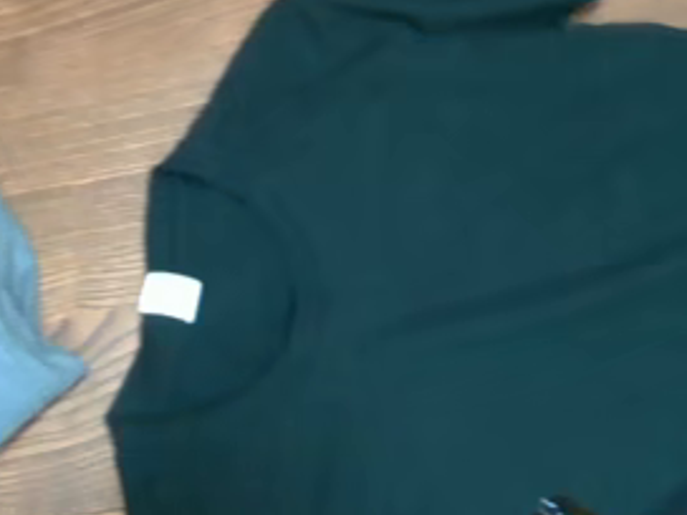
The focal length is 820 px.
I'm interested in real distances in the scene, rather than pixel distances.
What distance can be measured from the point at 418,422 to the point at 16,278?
265mm

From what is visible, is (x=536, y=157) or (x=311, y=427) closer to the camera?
(x=311, y=427)

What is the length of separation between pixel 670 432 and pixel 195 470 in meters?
0.290

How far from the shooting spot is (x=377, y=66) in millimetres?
579

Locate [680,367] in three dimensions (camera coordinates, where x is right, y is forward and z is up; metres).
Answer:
(0.208, 0.539, -0.068)

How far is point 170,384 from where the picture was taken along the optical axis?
0.505 m

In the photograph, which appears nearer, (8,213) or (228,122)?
(8,213)

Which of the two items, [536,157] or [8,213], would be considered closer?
[8,213]

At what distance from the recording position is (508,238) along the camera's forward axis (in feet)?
1.812

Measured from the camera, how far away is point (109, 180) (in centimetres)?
54.0

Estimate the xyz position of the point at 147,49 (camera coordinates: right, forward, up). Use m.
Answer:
(-0.140, 0.568, 0.148)

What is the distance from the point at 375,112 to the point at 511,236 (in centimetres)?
12.3

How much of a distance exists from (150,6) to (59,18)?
0.066 m

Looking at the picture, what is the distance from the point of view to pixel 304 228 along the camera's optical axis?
54.0 cm

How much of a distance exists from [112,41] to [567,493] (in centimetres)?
42.2

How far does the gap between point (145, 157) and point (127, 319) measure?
11.2 centimetres

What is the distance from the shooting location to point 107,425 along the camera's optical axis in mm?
495

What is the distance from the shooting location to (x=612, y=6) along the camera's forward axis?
1.998 ft

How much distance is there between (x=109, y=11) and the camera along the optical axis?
1.883ft

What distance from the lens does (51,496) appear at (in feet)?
1.582

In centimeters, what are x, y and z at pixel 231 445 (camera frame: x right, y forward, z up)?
(-7.0, 49.9, -11.5)
